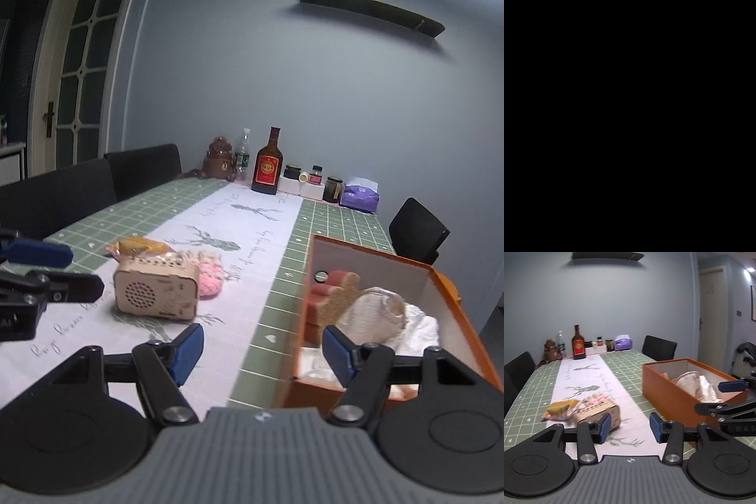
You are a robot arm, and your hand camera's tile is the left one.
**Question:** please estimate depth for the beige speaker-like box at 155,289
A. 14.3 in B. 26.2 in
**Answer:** A. 14.3 in

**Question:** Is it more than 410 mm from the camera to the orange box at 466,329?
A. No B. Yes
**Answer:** A. No

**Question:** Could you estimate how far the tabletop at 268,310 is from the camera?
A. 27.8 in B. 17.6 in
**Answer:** B. 17.6 in

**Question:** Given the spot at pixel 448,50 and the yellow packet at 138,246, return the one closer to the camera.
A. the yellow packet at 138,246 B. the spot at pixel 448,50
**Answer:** A. the yellow packet at 138,246

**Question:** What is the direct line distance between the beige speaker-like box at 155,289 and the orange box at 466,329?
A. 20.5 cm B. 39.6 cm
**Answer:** B. 39.6 cm

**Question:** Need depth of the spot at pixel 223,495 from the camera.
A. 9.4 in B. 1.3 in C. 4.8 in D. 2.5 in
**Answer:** B. 1.3 in

